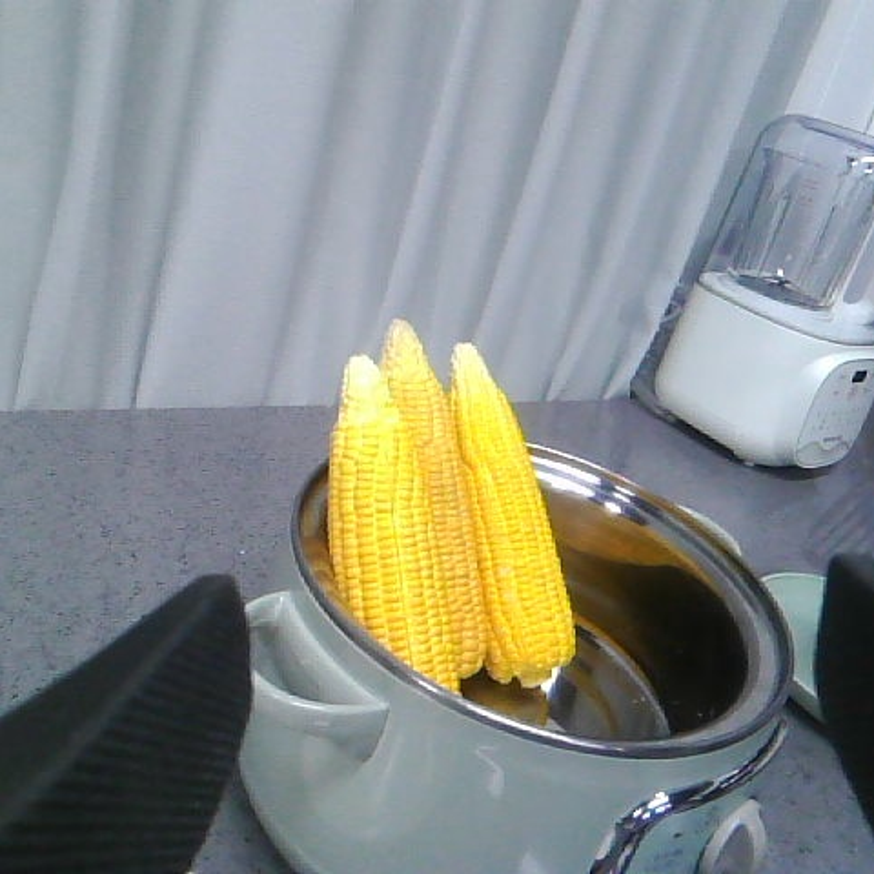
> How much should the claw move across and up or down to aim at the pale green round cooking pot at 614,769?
right: 1.3 in, down: 6.4 in
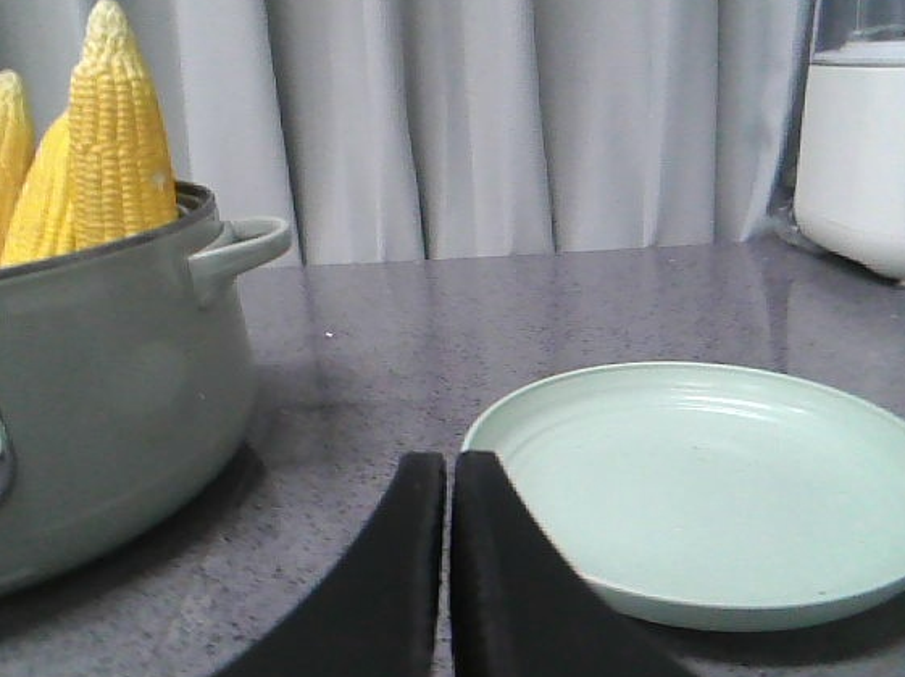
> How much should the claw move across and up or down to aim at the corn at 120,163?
left: 6.0 in, up: 0.1 in
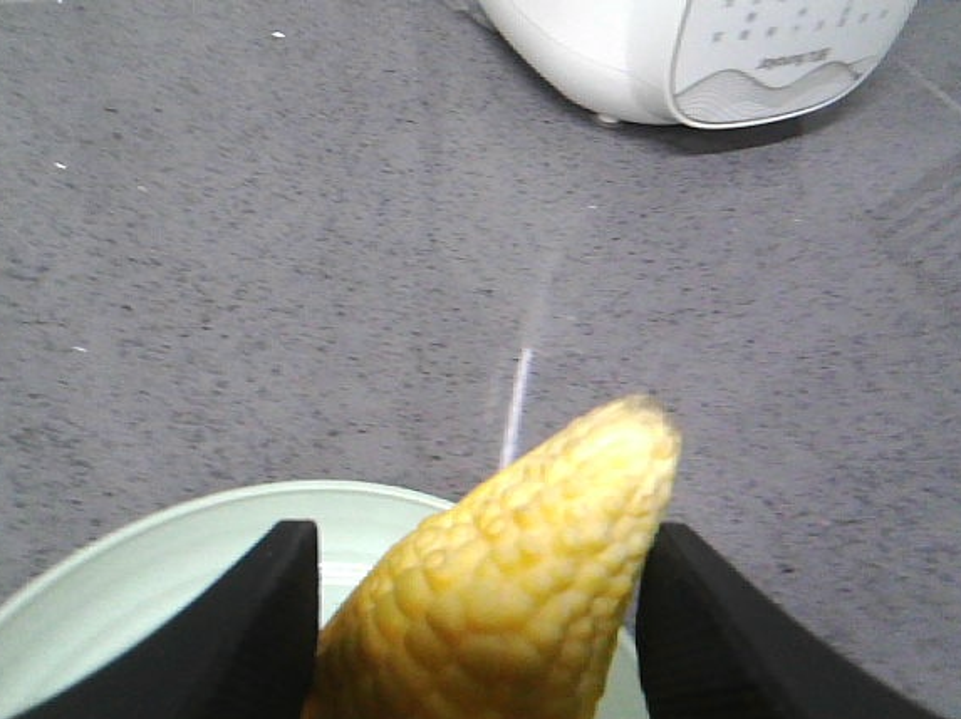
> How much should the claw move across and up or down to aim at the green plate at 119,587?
left: 3.8 in, down: 2.4 in
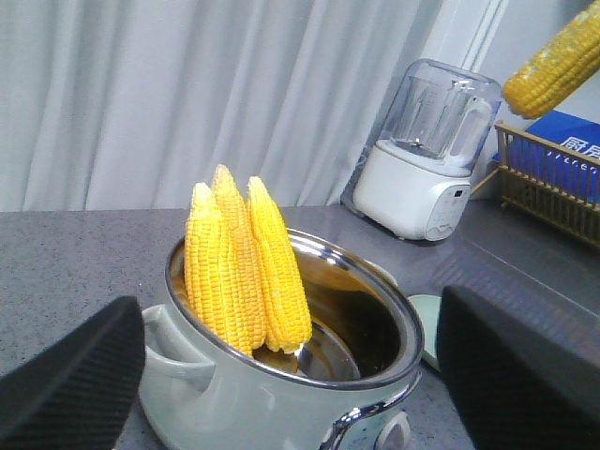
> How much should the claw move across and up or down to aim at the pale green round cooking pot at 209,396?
left: 2.0 in, down: 6.6 in
